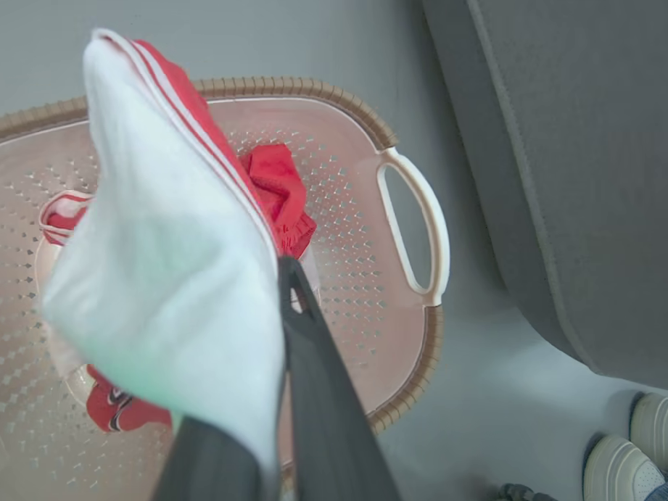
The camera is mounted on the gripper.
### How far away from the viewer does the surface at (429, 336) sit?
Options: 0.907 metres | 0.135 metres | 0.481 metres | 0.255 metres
0.255 metres

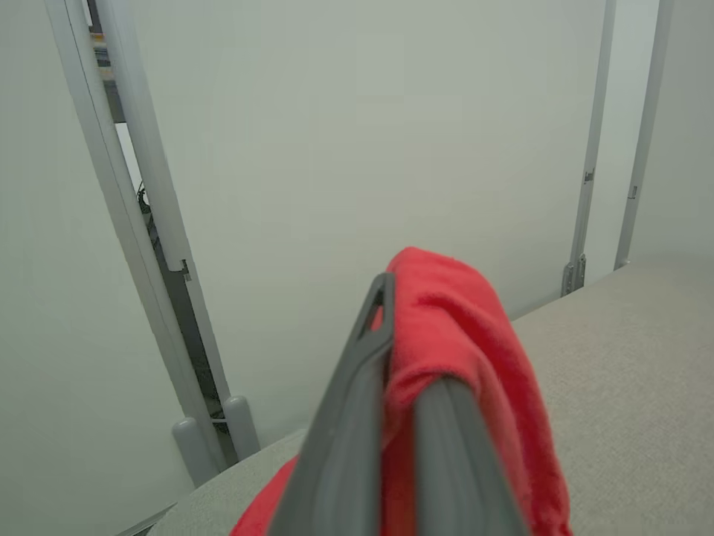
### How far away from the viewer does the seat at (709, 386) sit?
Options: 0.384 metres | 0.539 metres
0.384 metres

